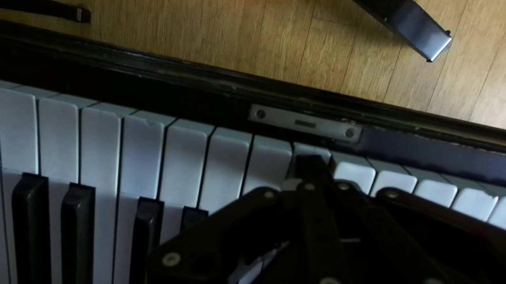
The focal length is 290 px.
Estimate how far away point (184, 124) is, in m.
0.164
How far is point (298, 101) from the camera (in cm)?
18.1
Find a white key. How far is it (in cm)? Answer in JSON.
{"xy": [188, 133], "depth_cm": 15.8}
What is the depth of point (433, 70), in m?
0.838
